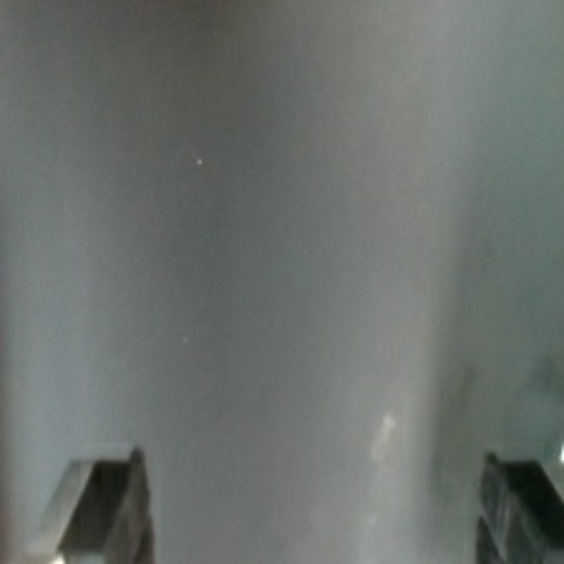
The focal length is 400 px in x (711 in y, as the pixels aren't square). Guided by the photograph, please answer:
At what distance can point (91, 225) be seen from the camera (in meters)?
0.114

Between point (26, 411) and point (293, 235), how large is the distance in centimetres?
8.7

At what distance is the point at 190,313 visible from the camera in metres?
0.128

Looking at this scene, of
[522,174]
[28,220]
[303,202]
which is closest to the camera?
[28,220]

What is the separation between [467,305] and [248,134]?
0.326ft

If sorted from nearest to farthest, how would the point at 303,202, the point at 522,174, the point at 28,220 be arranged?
1. the point at 28,220
2. the point at 303,202
3. the point at 522,174

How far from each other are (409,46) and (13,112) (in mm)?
115

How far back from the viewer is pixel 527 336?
176mm

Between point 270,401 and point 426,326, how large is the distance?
0.212 ft

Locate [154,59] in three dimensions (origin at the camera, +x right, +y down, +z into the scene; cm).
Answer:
(-3.6, -3.4, 10.9)

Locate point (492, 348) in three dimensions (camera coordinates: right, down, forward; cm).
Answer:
(8.9, 1.7, 17.1)

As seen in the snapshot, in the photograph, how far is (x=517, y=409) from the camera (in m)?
0.185

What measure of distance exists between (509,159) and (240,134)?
10.4 centimetres

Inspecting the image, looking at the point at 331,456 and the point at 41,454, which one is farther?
the point at 331,456

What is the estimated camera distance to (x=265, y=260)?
13.2 cm

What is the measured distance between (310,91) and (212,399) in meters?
0.067

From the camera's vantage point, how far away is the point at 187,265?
0.124 m

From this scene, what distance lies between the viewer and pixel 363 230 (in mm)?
140

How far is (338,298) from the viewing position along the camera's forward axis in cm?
14.3

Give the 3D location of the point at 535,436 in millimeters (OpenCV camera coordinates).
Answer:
(120, 43, 193)

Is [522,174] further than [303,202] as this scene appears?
Yes

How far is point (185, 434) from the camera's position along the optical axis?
0.137 metres

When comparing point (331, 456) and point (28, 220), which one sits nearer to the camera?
point (28, 220)
